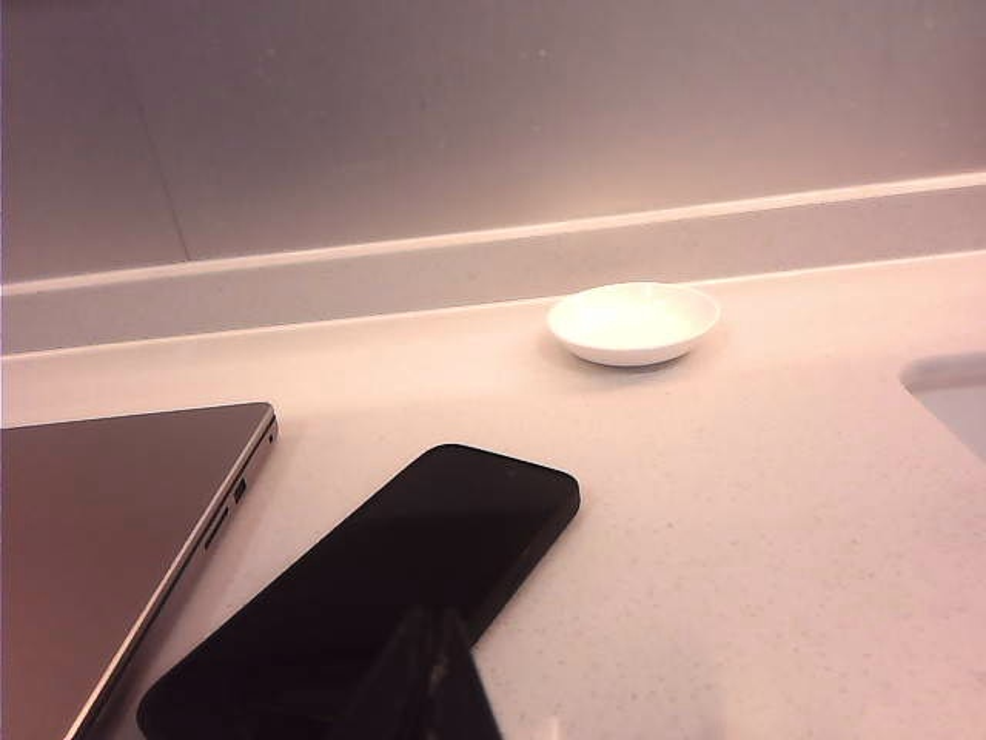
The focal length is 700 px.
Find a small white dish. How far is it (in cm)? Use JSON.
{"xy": [633, 322], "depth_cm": 44.6}
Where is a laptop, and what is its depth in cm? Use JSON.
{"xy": [108, 524], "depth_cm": 28.6}
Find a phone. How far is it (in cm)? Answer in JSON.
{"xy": [385, 594], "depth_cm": 24.9}
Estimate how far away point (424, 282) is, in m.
0.515
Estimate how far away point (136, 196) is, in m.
0.503
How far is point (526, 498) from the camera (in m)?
0.287
